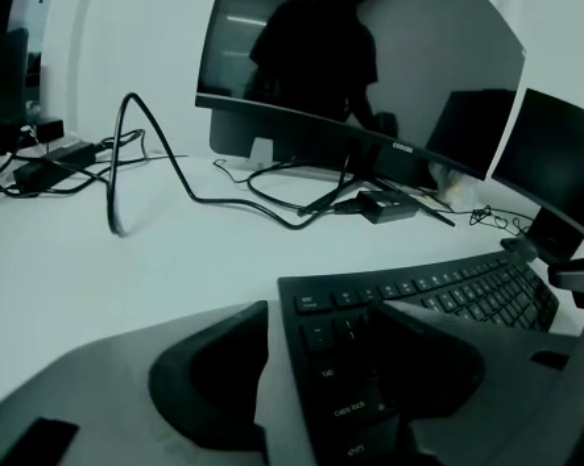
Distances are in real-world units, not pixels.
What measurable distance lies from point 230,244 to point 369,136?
24.0cm

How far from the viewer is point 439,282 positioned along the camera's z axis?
0.118 metres

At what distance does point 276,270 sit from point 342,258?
71 millimetres

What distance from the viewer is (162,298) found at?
12.6 cm

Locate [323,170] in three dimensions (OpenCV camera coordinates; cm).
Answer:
(6.3, -12.7, 38.6)

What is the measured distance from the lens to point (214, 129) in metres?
0.301

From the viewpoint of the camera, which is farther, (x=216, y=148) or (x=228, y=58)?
(x=216, y=148)

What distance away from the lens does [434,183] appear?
44.3 cm

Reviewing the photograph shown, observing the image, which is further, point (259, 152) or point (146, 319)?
point (259, 152)

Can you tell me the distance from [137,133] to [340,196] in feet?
1.374

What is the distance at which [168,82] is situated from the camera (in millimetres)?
305

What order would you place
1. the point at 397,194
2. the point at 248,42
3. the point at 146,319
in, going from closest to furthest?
the point at 146,319
the point at 248,42
the point at 397,194

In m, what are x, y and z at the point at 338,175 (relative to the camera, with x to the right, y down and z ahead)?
(0.096, -0.120, 0.394)

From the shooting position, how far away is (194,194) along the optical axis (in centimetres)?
23.9

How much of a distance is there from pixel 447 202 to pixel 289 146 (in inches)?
16.34

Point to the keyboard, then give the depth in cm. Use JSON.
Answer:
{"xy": [442, 295], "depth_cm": 11.2}

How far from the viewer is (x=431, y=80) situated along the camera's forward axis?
209 millimetres

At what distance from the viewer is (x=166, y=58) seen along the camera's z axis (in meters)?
0.278
